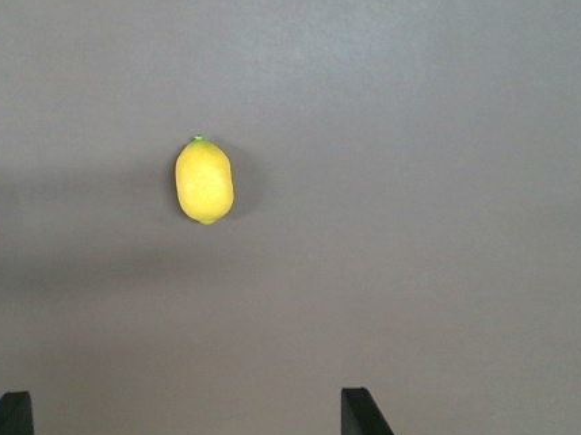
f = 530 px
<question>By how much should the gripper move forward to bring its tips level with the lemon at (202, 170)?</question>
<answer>Around 383 mm to go.</answer>
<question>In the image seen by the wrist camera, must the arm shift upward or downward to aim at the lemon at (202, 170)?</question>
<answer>The answer is up.</answer>
